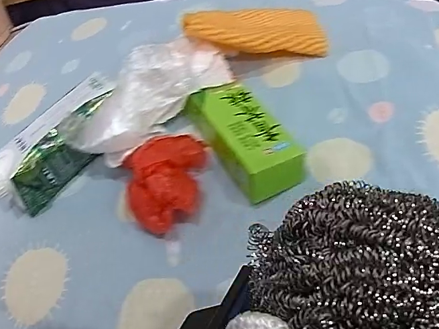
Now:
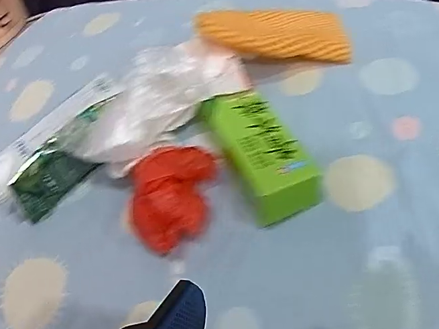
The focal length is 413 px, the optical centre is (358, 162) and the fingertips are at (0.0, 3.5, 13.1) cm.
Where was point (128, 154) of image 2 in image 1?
[124, 144]
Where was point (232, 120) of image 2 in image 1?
[220, 109]
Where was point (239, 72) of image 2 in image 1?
[224, 67]
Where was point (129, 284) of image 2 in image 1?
[129, 265]
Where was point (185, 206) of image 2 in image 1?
[179, 189]
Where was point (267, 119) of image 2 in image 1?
[252, 107]
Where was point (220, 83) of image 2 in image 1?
[207, 77]
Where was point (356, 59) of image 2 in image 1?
[333, 52]
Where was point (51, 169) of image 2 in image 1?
[49, 163]
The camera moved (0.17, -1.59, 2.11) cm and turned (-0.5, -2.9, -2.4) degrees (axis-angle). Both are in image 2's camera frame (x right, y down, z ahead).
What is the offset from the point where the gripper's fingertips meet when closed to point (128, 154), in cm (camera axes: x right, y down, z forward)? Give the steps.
Same point in image 1: (124, 144)
Lens distortion: too large to triangulate
Estimated depth: about 23.5 cm
Right of the camera: about -14.7 cm
Down from the camera: about -0.5 cm
From the fingertips = (right, down, depth) - fingertips = (-14.7, -0.5, 23.5) - (0.0, 3.5, 13.1) = (-14.7, -4.0, 10.4) cm
Is that point where the fingertips would close? no
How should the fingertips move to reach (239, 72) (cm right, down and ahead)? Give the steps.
Same point in image 1: (224, 67)
Lens distortion: too large to triangulate
Estimated depth: about 29.0 cm
Right of the camera: about -8.8 cm
Down from the camera: about -6.6 cm
From the fingertips = (right, down, depth) - fingertips = (-8.8, -6.6, 29.0) - (0.0, 3.5, 13.1) = (-8.8, -10.1, 15.9) cm
Is that point where the fingertips would close? no
